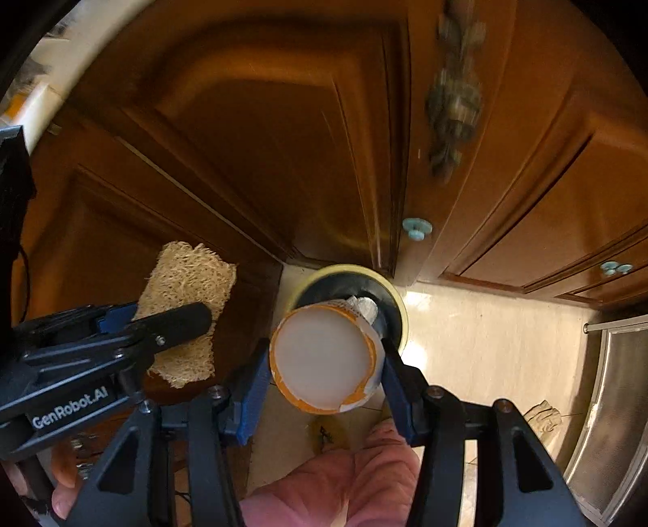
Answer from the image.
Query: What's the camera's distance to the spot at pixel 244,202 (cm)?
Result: Maybe 34.4 centimetres.
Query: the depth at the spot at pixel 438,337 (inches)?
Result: 24.0 inches.
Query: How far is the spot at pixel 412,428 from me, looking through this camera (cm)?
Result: Depth: 6.1 centimetres.
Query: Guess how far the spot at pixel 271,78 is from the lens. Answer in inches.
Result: The spot at pixel 271,78 sits about 4.7 inches away.
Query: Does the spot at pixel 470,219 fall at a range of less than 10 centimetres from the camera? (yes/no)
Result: no
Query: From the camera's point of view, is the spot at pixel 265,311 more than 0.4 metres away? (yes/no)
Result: yes
